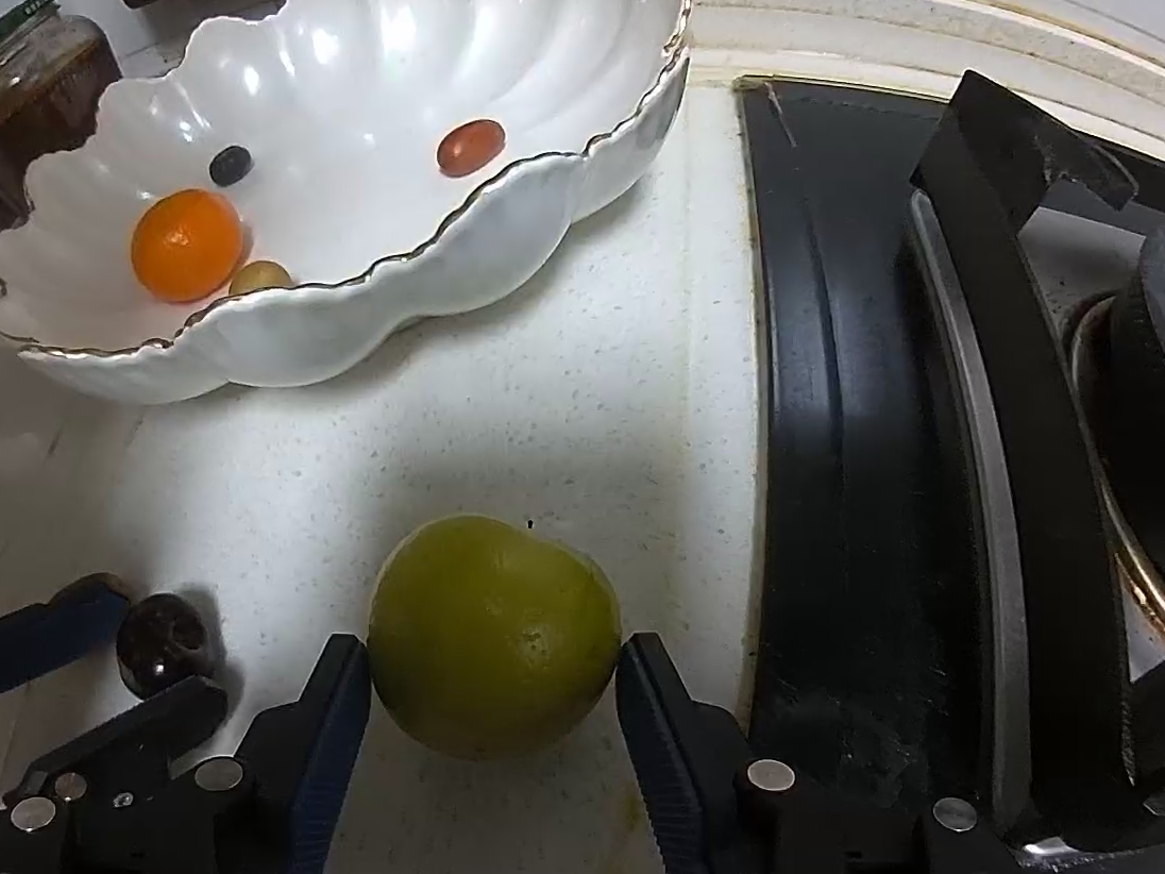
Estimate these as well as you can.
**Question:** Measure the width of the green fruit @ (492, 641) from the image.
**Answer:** 4.4 centimetres

